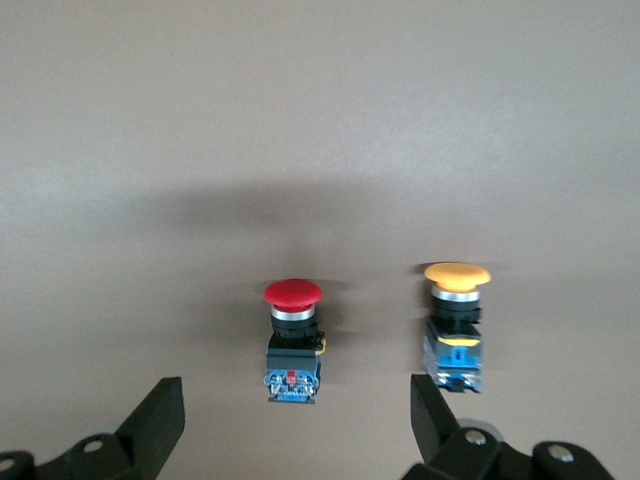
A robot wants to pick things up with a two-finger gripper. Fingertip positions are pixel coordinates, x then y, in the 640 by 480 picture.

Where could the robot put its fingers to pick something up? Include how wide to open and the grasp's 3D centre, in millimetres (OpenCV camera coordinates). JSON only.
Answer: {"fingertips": [[410, 319], [486, 321]], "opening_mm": 50, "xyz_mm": [83, 52, 254]}

